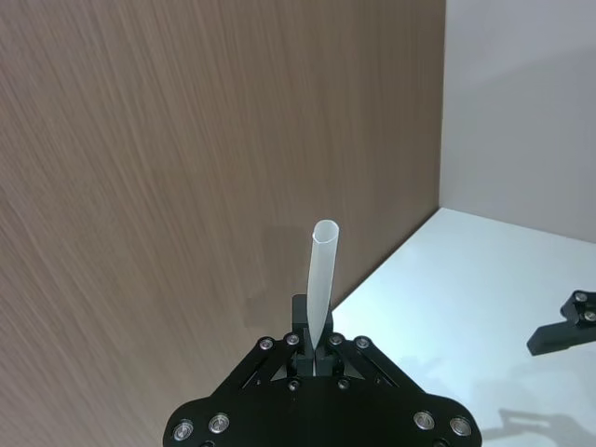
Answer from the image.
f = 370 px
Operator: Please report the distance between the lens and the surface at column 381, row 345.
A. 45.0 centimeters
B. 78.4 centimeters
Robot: A
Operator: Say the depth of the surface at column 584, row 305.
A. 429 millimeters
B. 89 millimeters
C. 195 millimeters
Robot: C
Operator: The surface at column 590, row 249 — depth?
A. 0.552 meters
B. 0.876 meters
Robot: A
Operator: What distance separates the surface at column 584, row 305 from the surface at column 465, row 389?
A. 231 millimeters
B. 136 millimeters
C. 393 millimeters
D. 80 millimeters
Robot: A
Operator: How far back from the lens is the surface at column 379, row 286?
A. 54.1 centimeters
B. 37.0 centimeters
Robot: A
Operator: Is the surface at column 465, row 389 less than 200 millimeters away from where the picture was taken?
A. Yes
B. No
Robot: B
